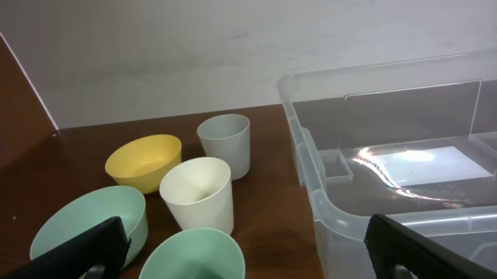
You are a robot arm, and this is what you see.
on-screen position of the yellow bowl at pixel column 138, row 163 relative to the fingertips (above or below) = above
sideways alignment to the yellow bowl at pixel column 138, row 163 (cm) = left 20
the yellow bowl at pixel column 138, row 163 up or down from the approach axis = down
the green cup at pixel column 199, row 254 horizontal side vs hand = left
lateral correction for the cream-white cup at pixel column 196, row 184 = left
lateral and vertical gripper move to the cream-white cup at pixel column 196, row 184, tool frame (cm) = left 7, then down 11
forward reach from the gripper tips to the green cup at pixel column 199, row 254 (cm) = 8
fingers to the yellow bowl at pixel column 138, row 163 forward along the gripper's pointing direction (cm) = 31
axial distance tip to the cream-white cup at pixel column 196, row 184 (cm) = 18
